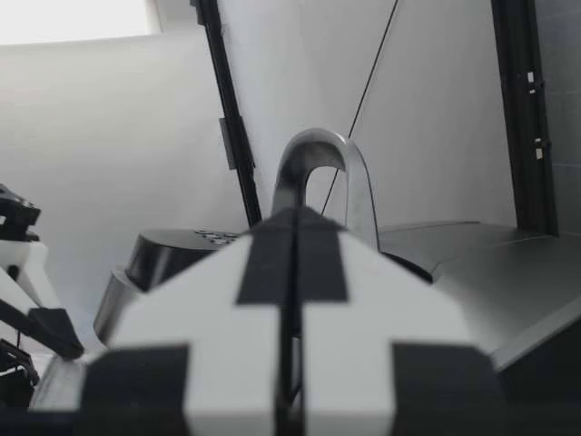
- Estimate how far from the lens the surface at [132, 156] is.
[A] 0.427 m
[B] 1.394 m
[C] 0.939 m
[D] 0.633 m
- C
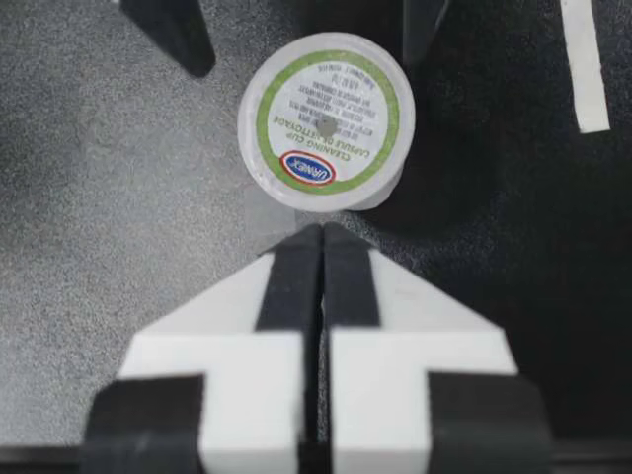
- Estimate how far from the lens the surface at [61, 418] is.
[A] 0.982 m
[B] 0.229 m
[C] 0.474 m
- B
